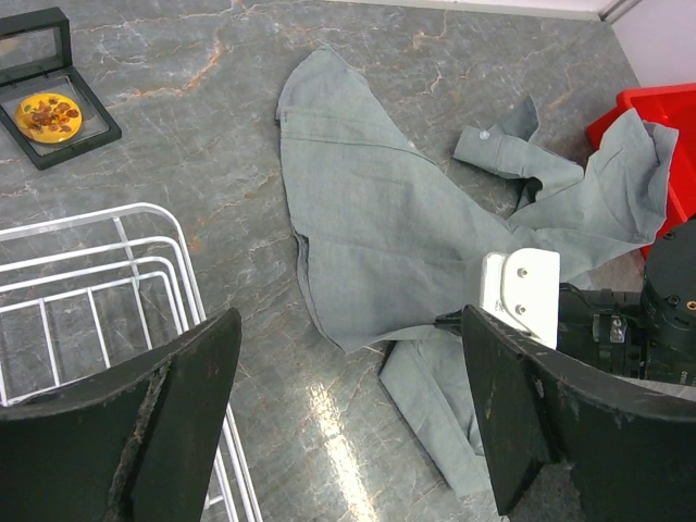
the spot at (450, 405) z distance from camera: 41.8 cm
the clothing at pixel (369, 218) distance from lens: 44.5 cm
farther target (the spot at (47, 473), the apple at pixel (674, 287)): no apple visible
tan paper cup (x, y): tan paper cup not found
